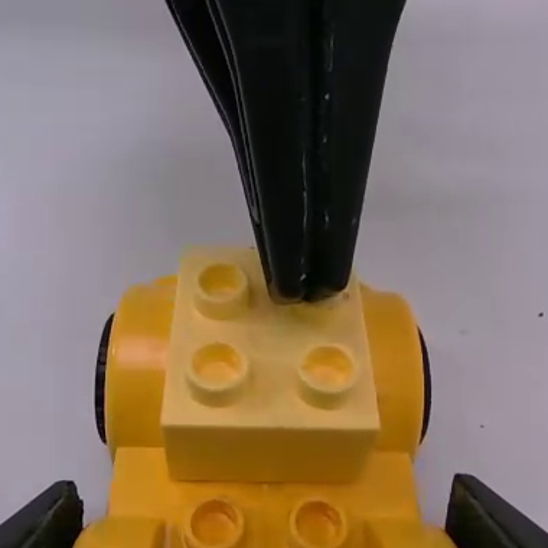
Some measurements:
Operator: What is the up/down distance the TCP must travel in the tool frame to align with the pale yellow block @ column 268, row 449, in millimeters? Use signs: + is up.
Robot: 14
